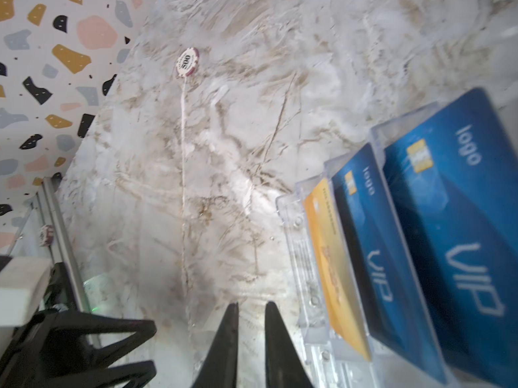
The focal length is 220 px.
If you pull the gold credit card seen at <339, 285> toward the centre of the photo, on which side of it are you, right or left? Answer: left
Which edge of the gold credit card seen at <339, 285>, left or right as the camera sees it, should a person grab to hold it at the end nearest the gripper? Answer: left
